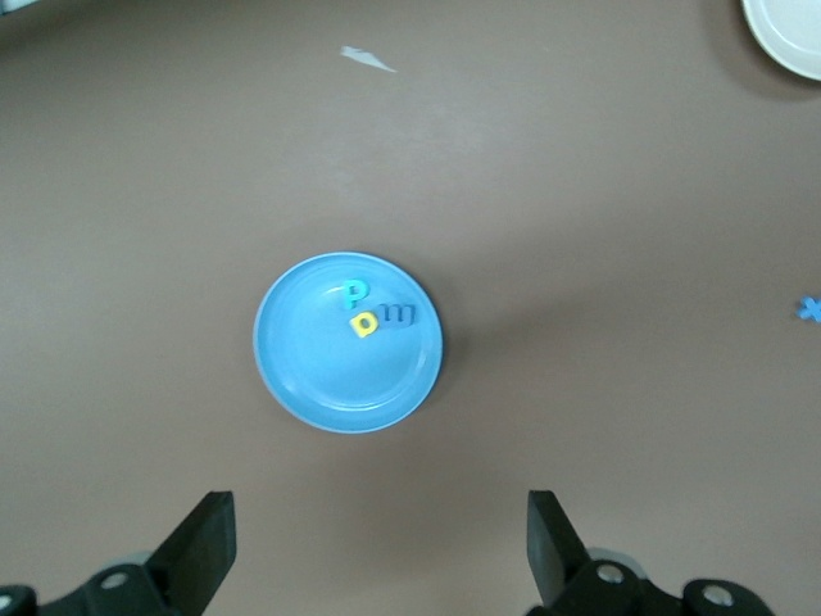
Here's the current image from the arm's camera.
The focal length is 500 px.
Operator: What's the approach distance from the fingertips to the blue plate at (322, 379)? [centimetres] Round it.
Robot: 38
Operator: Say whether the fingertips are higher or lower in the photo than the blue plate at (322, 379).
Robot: Lower.
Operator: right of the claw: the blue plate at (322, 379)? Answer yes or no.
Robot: No.
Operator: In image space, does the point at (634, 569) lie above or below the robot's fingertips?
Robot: Below.
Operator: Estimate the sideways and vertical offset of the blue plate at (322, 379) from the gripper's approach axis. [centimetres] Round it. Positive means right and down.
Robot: -9, 4
